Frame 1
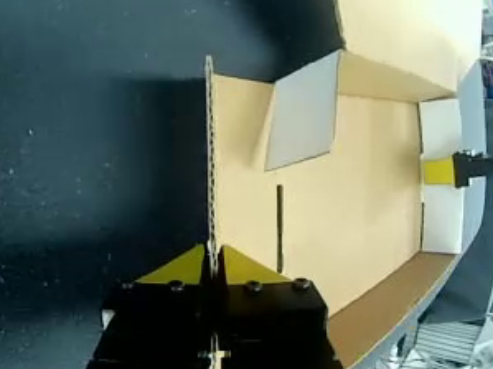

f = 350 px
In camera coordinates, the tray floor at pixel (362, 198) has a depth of 8.5 in.
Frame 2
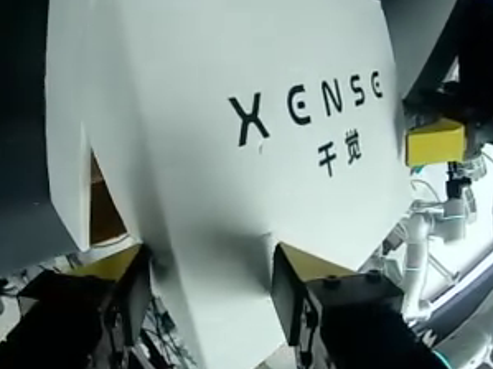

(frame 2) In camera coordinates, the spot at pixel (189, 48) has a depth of 3.8 in.
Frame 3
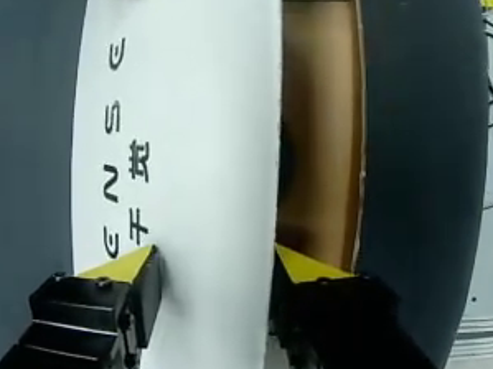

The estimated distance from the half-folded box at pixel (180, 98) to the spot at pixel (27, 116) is 8.1 in.
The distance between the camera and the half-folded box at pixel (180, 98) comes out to 4.5 in.
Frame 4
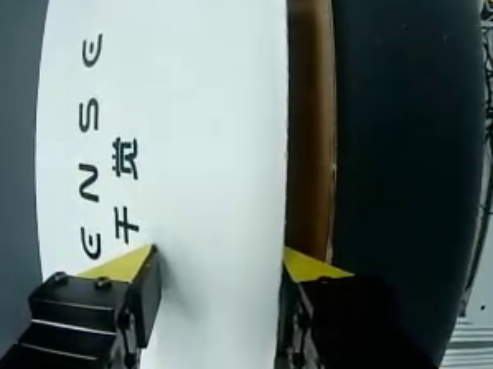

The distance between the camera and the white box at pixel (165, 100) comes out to 4.4 in.
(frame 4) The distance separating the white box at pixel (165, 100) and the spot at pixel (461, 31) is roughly 5.1 in.
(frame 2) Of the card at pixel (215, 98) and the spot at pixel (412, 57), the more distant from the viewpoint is the spot at pixel (412, 57).
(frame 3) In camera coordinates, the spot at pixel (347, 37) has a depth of 5.7 in.
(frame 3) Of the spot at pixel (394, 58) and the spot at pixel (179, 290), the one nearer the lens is the spot at pixel (179, 290).
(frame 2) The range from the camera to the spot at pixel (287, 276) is 4.3 in.
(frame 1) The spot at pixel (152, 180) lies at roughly 4.7 in from the camera.
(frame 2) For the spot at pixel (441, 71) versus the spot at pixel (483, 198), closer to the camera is the spot at pixel (441, 71).
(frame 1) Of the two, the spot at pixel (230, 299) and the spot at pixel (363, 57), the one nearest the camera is the spot at pixel (230, 299).
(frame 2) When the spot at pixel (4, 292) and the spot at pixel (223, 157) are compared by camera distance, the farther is the spot at pixel (4, 292).
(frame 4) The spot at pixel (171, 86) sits 4.3 in from the camera.
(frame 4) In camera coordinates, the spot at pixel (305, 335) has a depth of 3.2 in.
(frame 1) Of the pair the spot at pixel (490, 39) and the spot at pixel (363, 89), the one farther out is the spot at pixel (490, 39).
